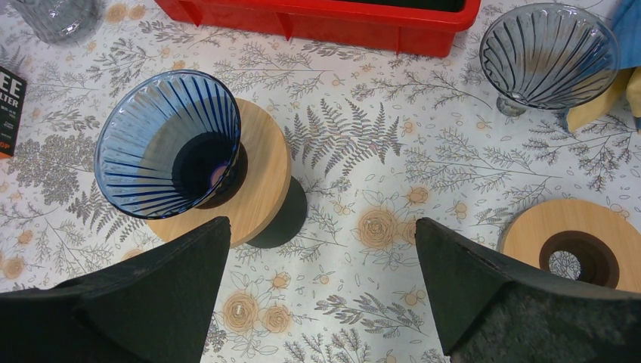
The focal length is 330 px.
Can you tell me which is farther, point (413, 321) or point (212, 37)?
point (212, 37)

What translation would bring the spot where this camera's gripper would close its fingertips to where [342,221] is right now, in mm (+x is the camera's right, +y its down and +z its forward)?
(22, 21, 207)

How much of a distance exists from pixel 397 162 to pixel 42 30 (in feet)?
1.812

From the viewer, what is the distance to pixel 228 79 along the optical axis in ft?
1.444

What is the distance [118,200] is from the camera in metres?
0.193

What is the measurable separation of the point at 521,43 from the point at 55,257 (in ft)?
1.938

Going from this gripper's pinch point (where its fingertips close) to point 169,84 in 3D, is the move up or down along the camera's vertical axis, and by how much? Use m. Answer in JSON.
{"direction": "up", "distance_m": 0.083}

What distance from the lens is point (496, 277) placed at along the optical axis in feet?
0.262

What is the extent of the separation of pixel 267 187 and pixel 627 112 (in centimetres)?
37.7

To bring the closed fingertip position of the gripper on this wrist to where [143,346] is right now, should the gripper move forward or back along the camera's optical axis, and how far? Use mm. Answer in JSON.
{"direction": "back", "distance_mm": 70}

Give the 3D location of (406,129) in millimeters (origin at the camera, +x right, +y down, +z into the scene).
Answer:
(94, -64, 374)

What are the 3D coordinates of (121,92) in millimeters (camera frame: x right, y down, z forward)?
(-293, -134, 470)

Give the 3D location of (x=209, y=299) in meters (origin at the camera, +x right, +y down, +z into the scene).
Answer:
(-0.043, 0.043, 0.124)

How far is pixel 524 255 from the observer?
0.956 ft

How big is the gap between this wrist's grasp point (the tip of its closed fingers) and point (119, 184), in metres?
0.136

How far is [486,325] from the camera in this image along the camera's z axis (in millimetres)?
85

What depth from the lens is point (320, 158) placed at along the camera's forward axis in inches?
15.07

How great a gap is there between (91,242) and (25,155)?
191mm

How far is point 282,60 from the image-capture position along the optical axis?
1.422 feet

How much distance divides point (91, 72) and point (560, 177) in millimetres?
638

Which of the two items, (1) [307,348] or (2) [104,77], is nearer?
(1) [307,348]

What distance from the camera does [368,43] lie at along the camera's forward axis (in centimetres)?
40.4

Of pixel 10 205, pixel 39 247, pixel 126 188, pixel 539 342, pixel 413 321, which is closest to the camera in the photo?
pixel 539 342

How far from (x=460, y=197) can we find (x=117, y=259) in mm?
406

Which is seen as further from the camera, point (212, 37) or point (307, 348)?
point (212, 37)

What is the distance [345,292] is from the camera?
33.5 cm

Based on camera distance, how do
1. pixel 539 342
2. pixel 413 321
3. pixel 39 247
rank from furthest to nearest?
pixel 39 247
pixel 413 321
pixel 539 342
